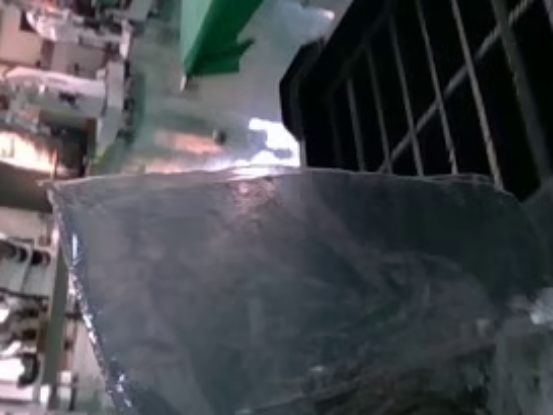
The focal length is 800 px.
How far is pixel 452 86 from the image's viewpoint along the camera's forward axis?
55.6 cm

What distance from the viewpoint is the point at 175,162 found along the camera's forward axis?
514.8 centimetres

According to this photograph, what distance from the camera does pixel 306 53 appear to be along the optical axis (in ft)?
2.453

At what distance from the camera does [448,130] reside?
55.3 cm

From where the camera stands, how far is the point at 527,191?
1.608 ft

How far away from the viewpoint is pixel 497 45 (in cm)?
52.6
